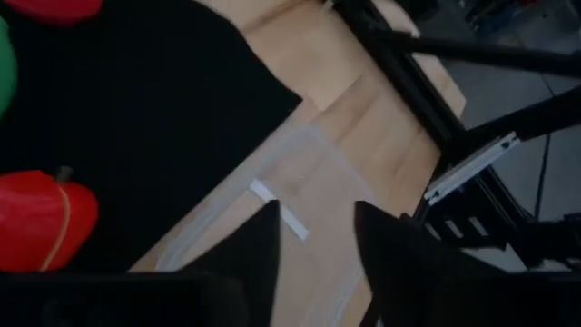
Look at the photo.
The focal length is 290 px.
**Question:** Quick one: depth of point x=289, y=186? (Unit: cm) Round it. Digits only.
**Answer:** 33

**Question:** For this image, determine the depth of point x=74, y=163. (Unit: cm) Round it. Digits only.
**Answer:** 23

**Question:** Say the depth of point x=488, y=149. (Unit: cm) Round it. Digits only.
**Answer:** 45

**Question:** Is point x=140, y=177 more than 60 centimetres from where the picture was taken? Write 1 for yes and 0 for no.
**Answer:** 0

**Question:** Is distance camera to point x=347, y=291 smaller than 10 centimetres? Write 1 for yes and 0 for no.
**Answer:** 0

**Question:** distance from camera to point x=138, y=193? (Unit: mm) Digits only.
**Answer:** 247

